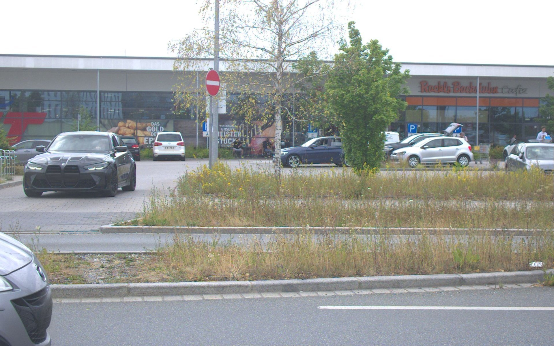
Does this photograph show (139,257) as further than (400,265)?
Yes

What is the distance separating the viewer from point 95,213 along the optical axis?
17731 mm

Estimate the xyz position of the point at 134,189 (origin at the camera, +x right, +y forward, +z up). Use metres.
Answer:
(-3.45, 24.21, -0.48)

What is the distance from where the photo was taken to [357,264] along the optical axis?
9.76m

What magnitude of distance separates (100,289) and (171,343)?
1.77 metres

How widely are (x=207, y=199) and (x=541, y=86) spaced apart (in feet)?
194

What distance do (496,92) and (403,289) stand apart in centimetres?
6480

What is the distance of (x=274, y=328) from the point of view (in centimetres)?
779

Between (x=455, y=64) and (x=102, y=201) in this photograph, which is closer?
(x=102, y=201)

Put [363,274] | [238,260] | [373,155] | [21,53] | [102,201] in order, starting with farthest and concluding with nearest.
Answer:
[21,53] → [373,155] → [102,201] → [238,260] → [363,274]

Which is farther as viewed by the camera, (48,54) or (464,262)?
(48,54)

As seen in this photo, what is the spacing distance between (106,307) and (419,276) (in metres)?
3.14

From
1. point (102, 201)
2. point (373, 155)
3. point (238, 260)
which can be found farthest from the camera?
point (373, 155)

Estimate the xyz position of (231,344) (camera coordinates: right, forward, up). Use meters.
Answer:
(-0.32, 7.33, -1.29)

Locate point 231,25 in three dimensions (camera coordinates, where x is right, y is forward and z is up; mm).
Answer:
(-1051, 23653, 3420)

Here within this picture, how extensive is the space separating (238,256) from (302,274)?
1.01 meters

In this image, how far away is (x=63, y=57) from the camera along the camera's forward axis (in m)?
62.9

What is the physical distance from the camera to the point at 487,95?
6734 centimetres

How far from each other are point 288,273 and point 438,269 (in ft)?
4.94

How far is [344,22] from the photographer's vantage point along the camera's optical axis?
22.5 metres

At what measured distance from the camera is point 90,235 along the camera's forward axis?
14.9 metres

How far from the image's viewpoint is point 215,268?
32.0ft

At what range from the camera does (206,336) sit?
24.5ft
